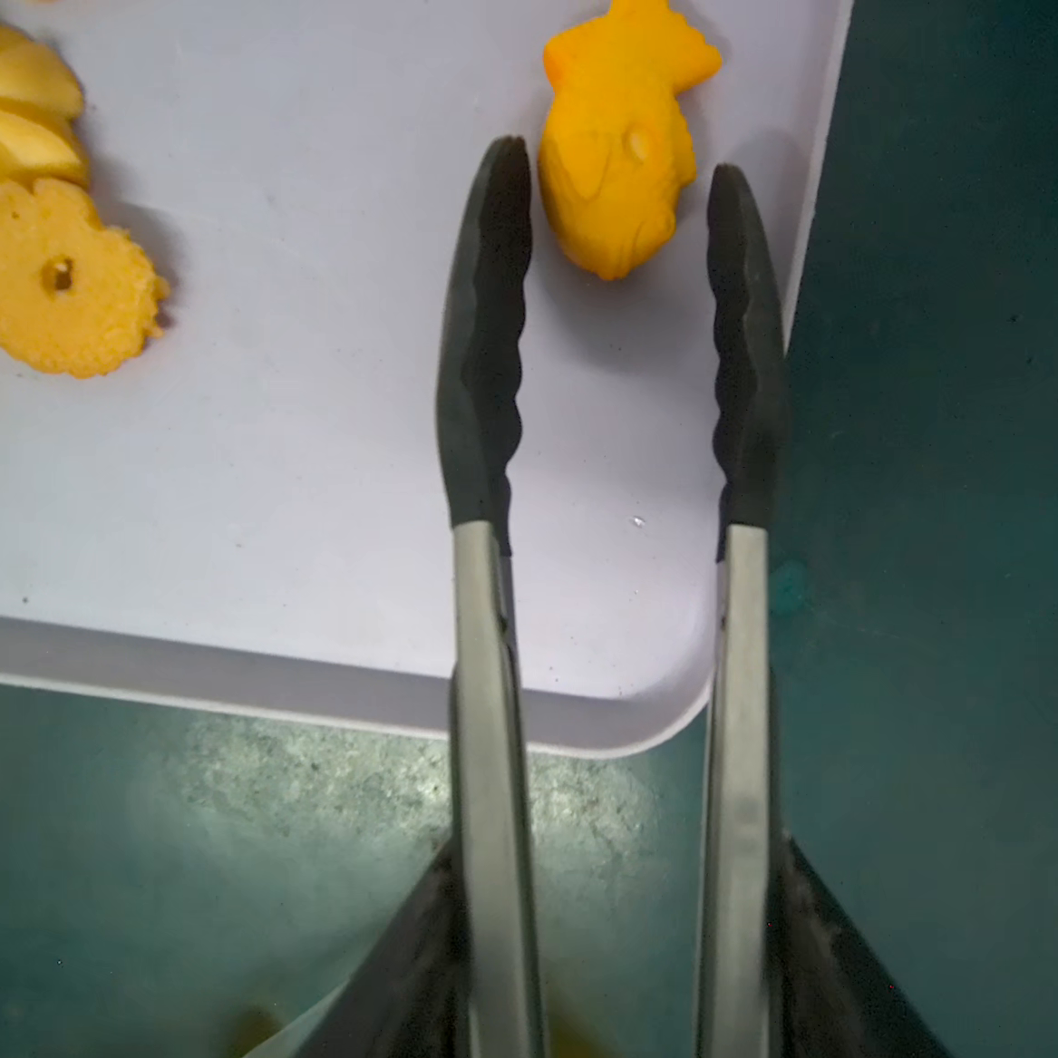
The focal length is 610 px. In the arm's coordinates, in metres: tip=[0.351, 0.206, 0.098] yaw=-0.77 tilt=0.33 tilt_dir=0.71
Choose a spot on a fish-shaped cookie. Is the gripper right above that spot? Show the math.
Fish-shaped cookie: at (615, 161)
Spot straight below the gripper: (604, 678)
Gap right in the image ≈ 0.000 m
Gap up in the image ≈ 0.122 m
Image right, in the arm's axes = (cos(yaw), sin(yaw)) = (cos(-0.77), sin(-0.77)) = (0.718, -0.696)
Image up, in the arm's axes = (-sin(yaw), cos(yaw)) = (0.696, 0.718)
Move = gap right · image right + gap up · image up = 0.000 · (0.718, -0.696) + 0.122 · (0.696, 0.718) = (0.085, 0.088) m
New position = tip + move = (0.351, 0.206) + (0.085, 0.088) = (0.436, 0.294) m
Length of the move = √(0.085² + 0.088²) = 0.122 m
Lined up (within 0.02 m)? 0.122 ≥ 0.02, so no
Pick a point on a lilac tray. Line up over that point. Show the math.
Lilac tray: at (284, 489)
Spot straight below the gripper: (604, 678)
Gap right in the image ≈ -0.088 m
Gap up in the image ≈ 0.050 m
Image right, in the arm's axes = (cos(yaw), sin(yaw)) = (cos(-0.77), sin(-0.77)) = (0.718, -0.696)
Image up, in the arm's axes = (-sin(yaw), cos(yaw)) = (0.696, 0.718)
Move = gap right · image right + gap up · image up = -0.088 · (0.718, -0.696) + 0.050 · (0.696, 0.718) = (-0.028, 0.097) m
New position = tip + move = (0.351, 0.206) + (-0.028, 0.097) = (0.323, 0.303) m
Length of the move = √((-0.028)² + 0.097²) = 0.101 m
Lined up to begin with (within 0.02 m)? 0.101 ≥ 0.02, so no
